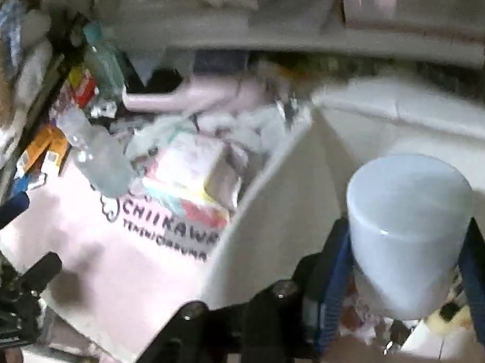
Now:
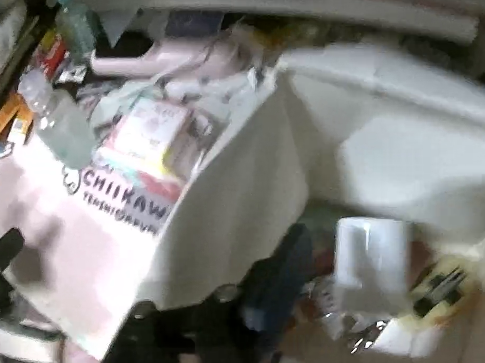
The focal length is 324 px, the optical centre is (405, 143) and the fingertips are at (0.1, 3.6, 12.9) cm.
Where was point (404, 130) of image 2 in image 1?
[424, 152]
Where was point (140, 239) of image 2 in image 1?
[182, 262]
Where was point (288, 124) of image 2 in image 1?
[323, 153]
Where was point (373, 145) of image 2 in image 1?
[398, 167]
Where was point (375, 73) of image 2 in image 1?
[396, 104]
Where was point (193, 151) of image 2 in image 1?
[232, 179]
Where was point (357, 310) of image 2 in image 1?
[388, 316]
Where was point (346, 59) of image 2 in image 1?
[370, 93]
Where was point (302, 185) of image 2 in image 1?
[338, 207]
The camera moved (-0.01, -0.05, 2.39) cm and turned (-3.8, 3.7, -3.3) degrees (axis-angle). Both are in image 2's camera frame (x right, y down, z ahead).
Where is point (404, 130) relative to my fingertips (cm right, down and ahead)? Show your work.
In image 1: (424, 152)
Lens distortion: small
With the camera's turn undone = (424, 152) rotated by (3.8, -3.7, 3.3) degrees = (403, 131)
Parallax in x = 403 − 404 = -1 px, too small to triangulate
Estimated depth ≈ 14.3 cm
Right of the camera = (x − centre x) × depth ÷ focal length = (404 − 405) × 14.3 ÷ 324 = 0.0 cm
Down from the camera = (y − centre y) × depth ÷ focal length = (130 − 143) × 14.3 ÷ 324 = -0.6 cm
From the fingertips = (right, down, depth) − fingertips = (0.0, -0.6, 14.3) − (0.1, 3.6, 12.9) = (-0.1, -4.2, 1.4) cm
If I closed now, would that point be between the fingertips? no
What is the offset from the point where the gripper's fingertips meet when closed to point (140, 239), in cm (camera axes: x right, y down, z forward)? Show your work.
In image 1: (182, 262)
Lens distortion: too large to triangulate
Estimated depth ≈ 18.1 cm
Right of the camera ≈ -20.8 cm
Down from the camera ≈ 7.5 cm
From the fingertips = (right, down, depth) − fingertips = (-20.8, 7.5, 18.1) − (0.1, 3.6, 12.9) = (-20.9, 3.9, 5.2) cm
If I closed now, would that point be between the fingertips? no
